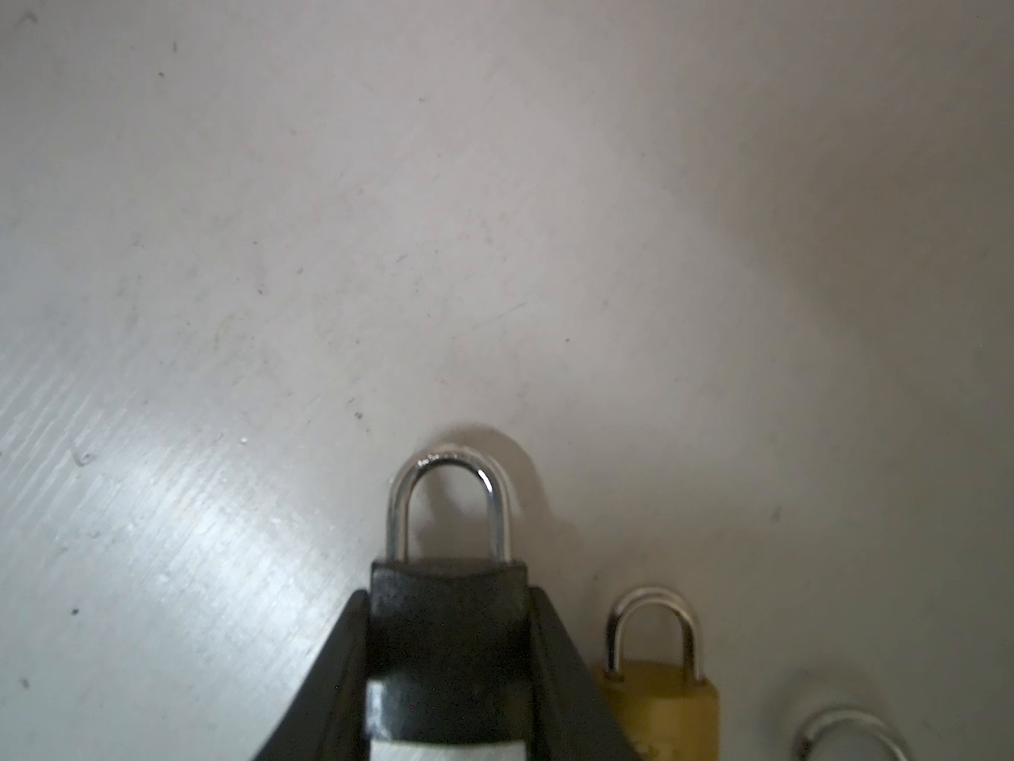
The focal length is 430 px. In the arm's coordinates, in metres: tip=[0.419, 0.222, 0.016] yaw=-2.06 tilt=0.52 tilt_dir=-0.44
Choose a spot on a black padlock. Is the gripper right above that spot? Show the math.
Black padlock: at (449, 632)
Where the gripper would land: (444, 613)
Gap right in the picture ~ 0.001 m
Gap up in the picture ~ 0.004 m
Picture right, in the arm's axes = (cos(yaw), sin(yaw)) = (cos(-2.06), sin(-2.06)) = (-0.470, -0.883)
Picture up, in the arm's axes = (-sin(yaw), cos(yaw)) = (0.883, -0.470)
Move = gap right * picture right + gap up * picture up = 0.001 * (-0.470, -0.883) + 0.004 * (0.883, -0.470) = (0.003, -0.003) m
Goal = tip + move = (0.419, 0.222) + (0.003, -0.003) = (0.422, 0.219) m
Distance to move = sqrt(0.003**2 + (-0.003)**2) = 0.004 m
Lined up (within 0.02 m)? 0.004 < 0.02, so yes
